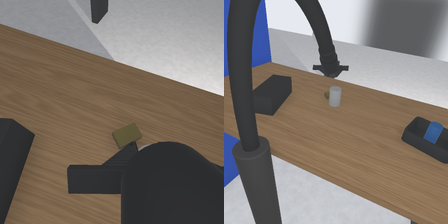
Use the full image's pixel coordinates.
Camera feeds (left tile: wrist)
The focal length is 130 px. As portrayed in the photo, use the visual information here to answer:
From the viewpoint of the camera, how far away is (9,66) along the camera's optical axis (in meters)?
0.335

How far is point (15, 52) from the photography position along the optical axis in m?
0.359

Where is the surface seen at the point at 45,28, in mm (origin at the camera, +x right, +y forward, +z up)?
(-735, 1490, 923)

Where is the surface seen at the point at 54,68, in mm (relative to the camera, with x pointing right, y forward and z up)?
(-145, 341, 111)

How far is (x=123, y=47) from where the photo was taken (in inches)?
56.43

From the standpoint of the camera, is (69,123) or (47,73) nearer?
(69,123)

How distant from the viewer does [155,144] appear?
3.00 inches

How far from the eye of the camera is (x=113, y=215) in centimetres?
20.2

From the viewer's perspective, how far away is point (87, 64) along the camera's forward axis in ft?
1.167

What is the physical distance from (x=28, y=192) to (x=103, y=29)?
176.1cm

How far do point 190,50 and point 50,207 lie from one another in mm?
1892

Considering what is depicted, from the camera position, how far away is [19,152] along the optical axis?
215 millimetres

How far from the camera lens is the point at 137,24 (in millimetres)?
1681

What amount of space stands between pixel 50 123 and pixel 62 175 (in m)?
0.102

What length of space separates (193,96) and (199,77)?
48.94 inches

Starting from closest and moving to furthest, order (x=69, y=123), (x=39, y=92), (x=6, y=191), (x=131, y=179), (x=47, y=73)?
(x=131, y=179)
(x=6, y=191)
(x=69, y=123)
(x=39, y=92)
(x=47, y=73)

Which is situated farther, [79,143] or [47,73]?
[47,73]
